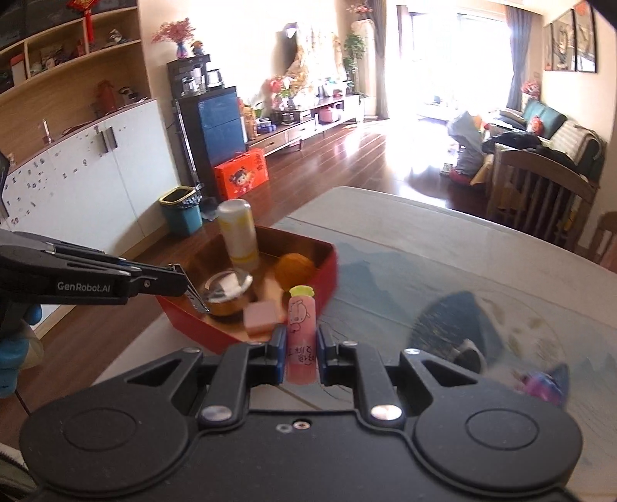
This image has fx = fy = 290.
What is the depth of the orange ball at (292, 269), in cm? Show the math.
Actual size ≈ 5.3 cm
Edge pixels: (275, 277), (312, 262)
Size in pixels = √((312 − 275)² + (277 − 262)²) = 40 px
Depth = focal length × actual size / size in pixels = 290 × 5.3 / 40 = 38.4 cm
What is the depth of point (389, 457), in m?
0.04
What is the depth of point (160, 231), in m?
1.94
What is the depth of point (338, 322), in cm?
36.2
